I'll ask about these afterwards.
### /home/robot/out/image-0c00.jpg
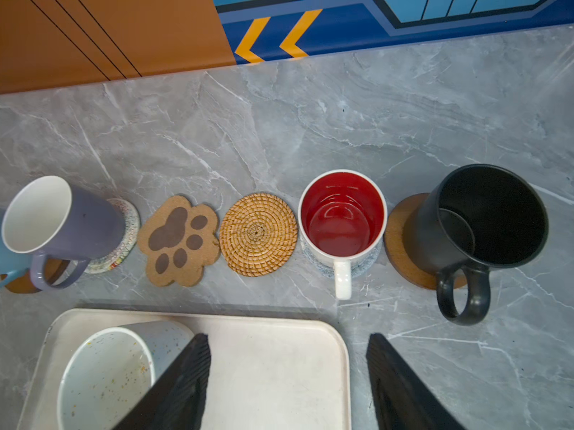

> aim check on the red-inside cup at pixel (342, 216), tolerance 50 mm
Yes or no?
no
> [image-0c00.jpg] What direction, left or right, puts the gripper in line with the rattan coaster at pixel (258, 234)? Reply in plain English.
The rattan coaster at pixel (258, 234) lies to the gripper's left.
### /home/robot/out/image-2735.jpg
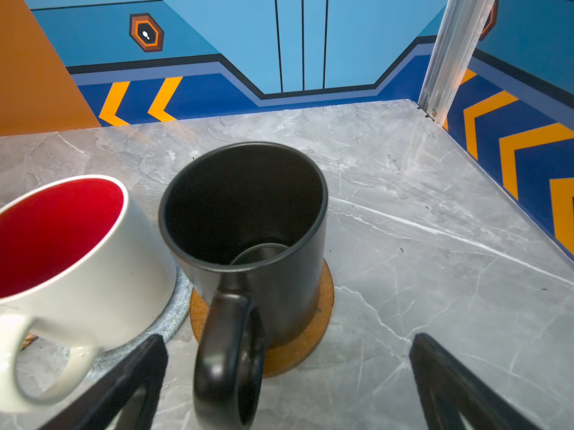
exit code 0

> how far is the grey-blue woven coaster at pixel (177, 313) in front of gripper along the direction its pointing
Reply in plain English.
The approach depth from the fingertips to the grey-blue woven coaster at pixel (177, 313) is about 71 mm.
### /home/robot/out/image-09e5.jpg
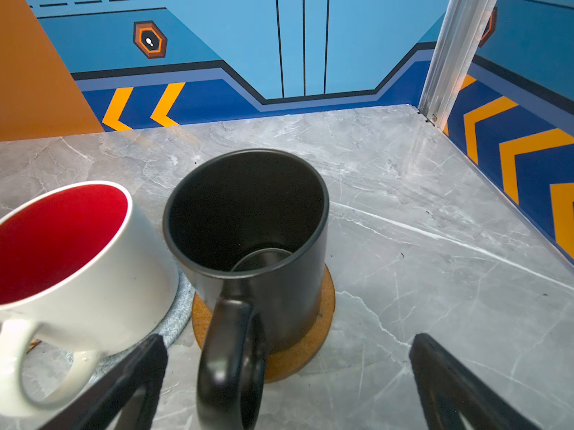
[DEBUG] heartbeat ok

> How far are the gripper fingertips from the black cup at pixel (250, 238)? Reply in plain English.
Measured at the fingertips, my distance to the black cup at pixel (250, 238) is 107 mm.
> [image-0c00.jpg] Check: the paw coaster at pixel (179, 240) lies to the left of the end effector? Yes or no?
yes
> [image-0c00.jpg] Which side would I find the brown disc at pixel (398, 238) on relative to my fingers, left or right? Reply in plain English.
To bring the tool in line with the brown disc at pixel (398, 238), nudge it right.
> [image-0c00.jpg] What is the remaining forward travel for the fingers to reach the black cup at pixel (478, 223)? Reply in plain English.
Looking down the gripper's axis, the fingertips are behind the black cup at pixel (478, 223) by 163 mm.
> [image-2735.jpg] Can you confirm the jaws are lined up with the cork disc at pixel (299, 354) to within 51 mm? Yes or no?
no
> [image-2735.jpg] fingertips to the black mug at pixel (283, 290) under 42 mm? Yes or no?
yes
